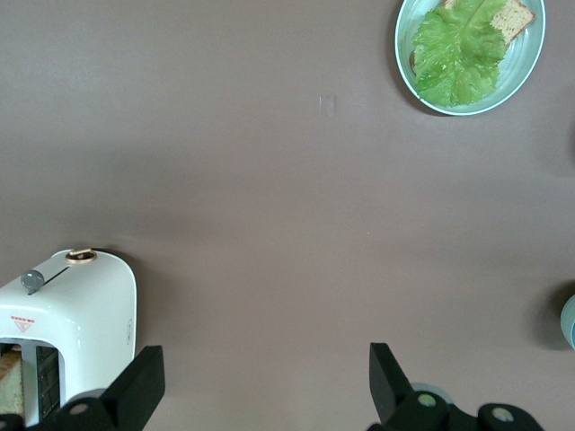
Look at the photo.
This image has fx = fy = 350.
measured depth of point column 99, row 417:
0.098 m
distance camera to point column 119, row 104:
0.485 m
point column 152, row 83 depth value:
0.479 m
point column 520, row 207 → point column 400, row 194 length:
0.195 m
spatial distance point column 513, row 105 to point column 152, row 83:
0.515 m
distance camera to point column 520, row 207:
0.542 m
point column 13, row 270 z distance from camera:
0.547 m
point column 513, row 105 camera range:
0.500 m
